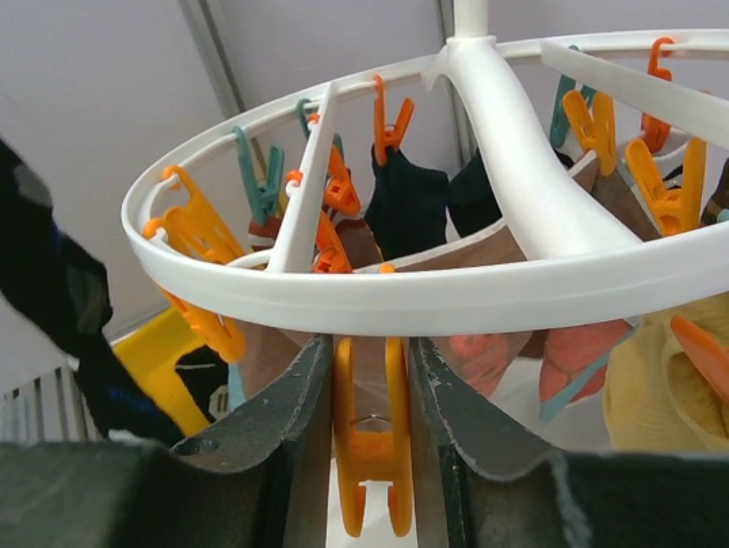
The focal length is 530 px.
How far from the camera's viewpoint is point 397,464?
13.5 centimetres

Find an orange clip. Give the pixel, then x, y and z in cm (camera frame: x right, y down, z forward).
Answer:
(371, 451), at (0.2, 4.5, 13.5)

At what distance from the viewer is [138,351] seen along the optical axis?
2.328 ft

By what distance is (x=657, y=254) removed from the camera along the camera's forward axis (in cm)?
10.9

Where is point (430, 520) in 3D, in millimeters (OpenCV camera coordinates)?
(12, 43, 92)

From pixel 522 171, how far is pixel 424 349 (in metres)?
0.066

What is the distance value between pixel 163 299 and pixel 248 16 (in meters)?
0.428

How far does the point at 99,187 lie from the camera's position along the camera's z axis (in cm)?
70.2

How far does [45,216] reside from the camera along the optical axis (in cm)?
29.8

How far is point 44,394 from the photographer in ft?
2.484

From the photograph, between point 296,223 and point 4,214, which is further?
point 4,214

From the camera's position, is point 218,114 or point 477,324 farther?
point 218,114

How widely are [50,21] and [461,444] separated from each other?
695 mm

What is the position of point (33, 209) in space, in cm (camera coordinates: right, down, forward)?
(-17.8, -3.5, 29.0)

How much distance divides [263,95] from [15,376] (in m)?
0.531

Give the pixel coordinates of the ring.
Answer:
(496, 274)

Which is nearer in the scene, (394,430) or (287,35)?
(394,430)

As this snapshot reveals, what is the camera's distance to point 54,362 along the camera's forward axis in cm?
79.0

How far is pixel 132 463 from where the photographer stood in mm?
34
